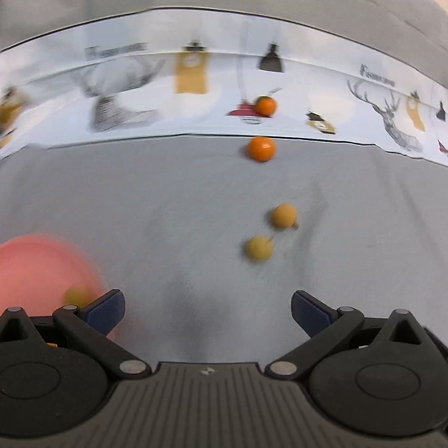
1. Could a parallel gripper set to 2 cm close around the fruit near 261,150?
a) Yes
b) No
b
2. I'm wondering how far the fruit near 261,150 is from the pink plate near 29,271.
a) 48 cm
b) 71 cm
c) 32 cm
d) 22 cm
c
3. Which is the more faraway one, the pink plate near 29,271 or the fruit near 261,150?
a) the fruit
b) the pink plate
a
